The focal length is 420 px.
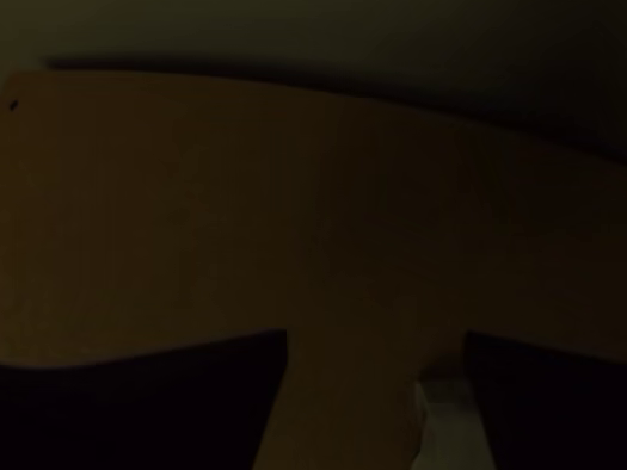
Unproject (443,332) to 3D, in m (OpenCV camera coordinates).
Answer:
(0.056, 0.043, 0.170)

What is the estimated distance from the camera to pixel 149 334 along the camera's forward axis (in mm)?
171

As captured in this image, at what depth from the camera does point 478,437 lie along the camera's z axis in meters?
0.156

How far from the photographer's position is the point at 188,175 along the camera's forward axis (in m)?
0.191

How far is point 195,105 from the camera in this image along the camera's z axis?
202 millimetres

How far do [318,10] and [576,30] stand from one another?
12.8 cm

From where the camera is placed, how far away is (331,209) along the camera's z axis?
0.186 meters

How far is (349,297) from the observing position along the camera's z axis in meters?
0.175

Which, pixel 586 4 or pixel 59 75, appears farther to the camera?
pixel 59 75

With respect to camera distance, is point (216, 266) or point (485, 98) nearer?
point (216, 266)

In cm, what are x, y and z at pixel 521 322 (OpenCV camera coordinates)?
(9.4, 4.1, 17.0)

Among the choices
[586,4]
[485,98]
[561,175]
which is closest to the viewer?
[586,4]

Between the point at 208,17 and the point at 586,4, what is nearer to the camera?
the point at 586,4

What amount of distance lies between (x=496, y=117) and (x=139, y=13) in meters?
0.219

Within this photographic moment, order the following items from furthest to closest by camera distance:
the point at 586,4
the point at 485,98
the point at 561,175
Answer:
the point at 485,98
the point at 561,175
the point at 586,4

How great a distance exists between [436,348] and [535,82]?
15.6cm

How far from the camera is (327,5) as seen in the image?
0.592 feet

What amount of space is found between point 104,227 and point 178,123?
0.064 metres

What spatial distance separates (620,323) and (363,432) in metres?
0.142

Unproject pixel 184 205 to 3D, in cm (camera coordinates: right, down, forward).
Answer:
(-6.1, -1.3, 18.7)

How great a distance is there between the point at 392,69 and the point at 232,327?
0.528ft

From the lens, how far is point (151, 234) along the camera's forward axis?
18.3cm

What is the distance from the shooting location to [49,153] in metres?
0.197
